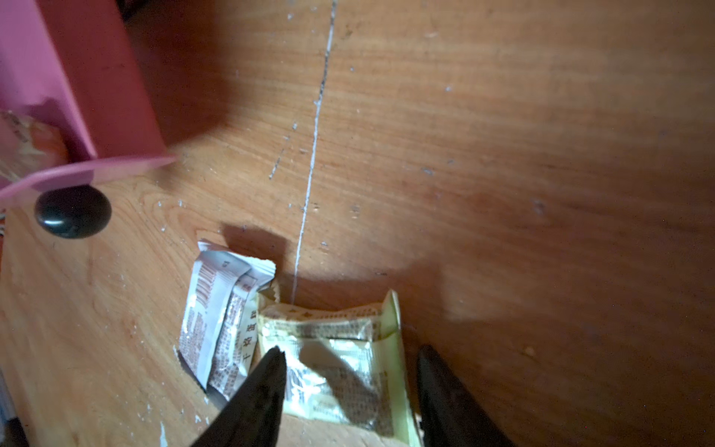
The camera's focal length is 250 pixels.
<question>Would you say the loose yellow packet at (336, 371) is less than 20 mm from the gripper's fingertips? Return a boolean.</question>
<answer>true</answer>
